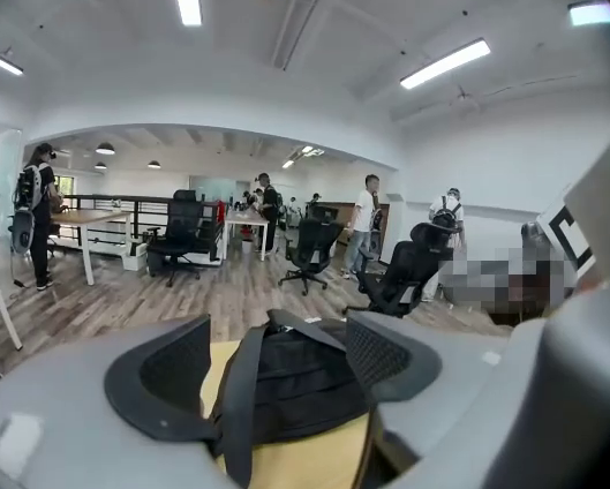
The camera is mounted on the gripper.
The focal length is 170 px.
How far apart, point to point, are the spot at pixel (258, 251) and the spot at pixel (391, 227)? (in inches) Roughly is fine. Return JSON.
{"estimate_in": 123}
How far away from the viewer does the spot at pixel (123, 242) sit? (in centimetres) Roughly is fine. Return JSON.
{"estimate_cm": 200}
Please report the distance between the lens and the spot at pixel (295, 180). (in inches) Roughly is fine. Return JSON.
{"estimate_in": 226}
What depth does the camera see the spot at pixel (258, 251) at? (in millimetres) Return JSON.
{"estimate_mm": 3872}
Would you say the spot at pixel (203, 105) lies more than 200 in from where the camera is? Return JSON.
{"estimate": false}
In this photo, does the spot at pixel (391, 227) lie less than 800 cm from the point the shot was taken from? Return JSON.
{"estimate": true}
